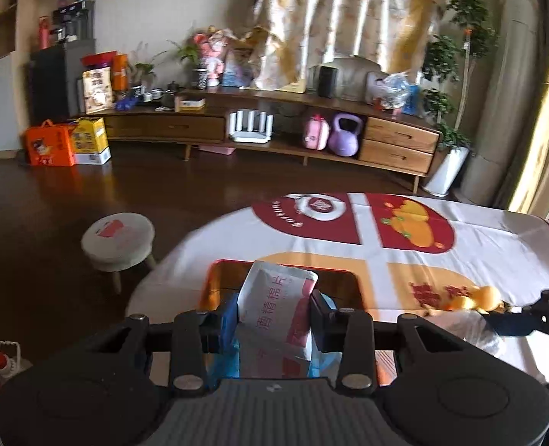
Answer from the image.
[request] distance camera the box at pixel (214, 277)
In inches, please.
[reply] That's 13.6 in.
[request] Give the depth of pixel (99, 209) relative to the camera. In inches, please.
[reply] It's 52.5 in away.
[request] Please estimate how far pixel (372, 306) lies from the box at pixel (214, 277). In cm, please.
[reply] It's about 22.2 cm.
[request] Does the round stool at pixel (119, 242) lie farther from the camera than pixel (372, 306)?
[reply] yep
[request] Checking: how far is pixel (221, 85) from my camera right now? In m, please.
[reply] Its depth is about 1.761 m.
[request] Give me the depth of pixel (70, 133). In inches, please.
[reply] Somewhere near 60.6 in.
